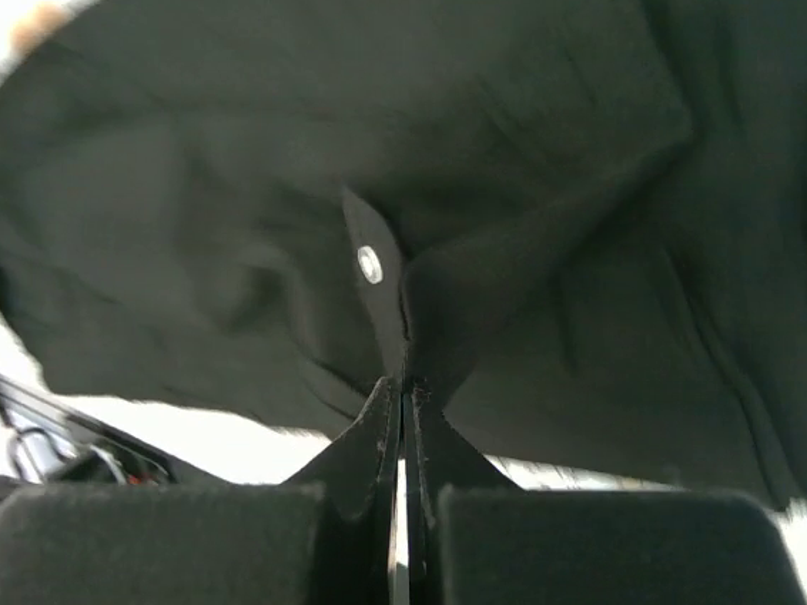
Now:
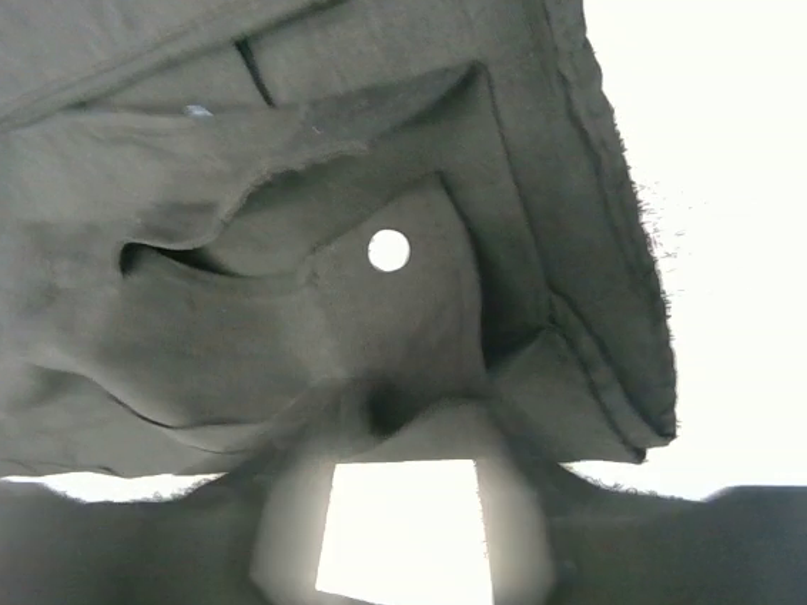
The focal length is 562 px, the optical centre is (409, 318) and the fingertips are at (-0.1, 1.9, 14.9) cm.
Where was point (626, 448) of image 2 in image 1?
[767, 490]
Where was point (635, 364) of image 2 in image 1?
[798, 422]
